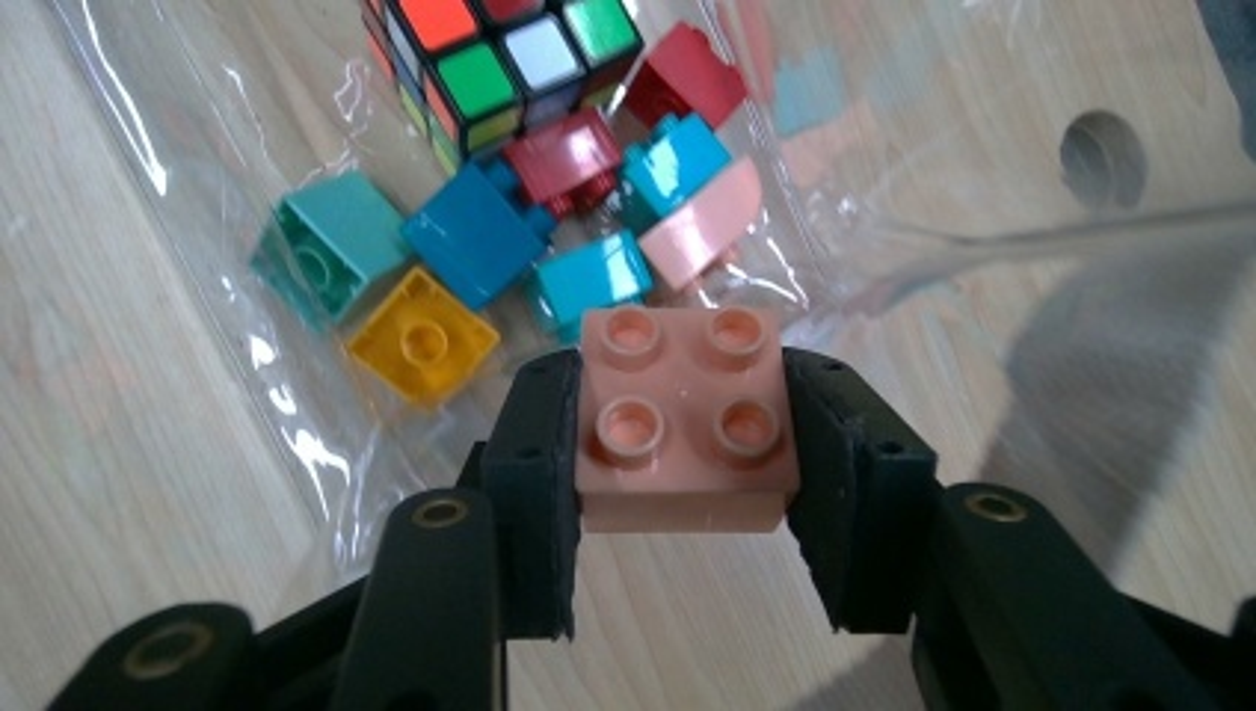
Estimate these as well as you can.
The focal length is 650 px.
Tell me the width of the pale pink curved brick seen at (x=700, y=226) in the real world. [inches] Something like 0.7 in.
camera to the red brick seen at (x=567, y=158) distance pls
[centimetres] Approximately 19.0 cm.
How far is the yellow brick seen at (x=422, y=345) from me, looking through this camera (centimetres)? Maybe 19.0 cm.
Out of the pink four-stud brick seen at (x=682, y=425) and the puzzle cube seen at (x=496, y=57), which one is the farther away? The puzzle cube, it's more distant.
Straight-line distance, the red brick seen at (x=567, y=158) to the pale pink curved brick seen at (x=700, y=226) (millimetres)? About 45 mm apart.
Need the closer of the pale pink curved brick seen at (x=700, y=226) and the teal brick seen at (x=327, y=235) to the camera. The teal brick is nearer.
